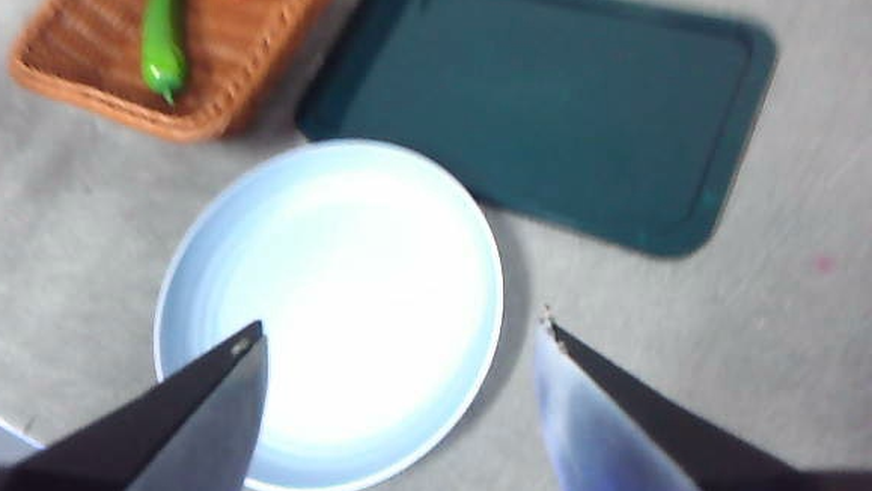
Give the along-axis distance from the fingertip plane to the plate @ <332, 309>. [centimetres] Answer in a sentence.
In the gripper's forward direction, the gap from the tips to the plate @ <332, 309> measures 23.7 centimetres.

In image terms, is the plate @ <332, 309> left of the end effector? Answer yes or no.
yes

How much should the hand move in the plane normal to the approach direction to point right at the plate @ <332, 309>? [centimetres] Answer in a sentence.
To center the plate @ <332, 309> on the tool axis, the gripper moves 4.1 centimetres left and 12.4 centimetres down.

